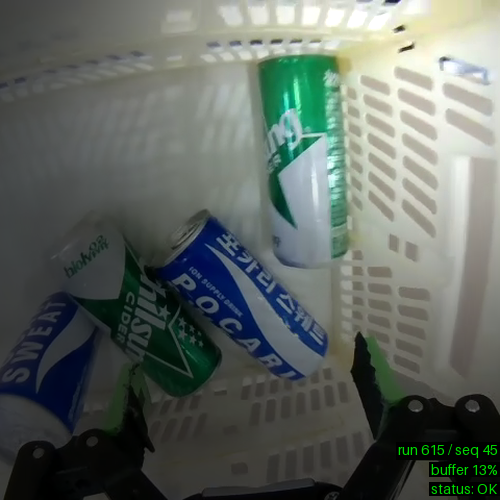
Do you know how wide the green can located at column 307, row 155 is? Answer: I'd say 0.049 meters.
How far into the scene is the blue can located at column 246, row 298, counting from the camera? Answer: It's about 0.233 meters away.
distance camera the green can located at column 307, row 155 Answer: Roughly 0.216 meters from the viewpoint.
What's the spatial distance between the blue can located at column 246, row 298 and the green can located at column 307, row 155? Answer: That's roughly 0.094 meters.
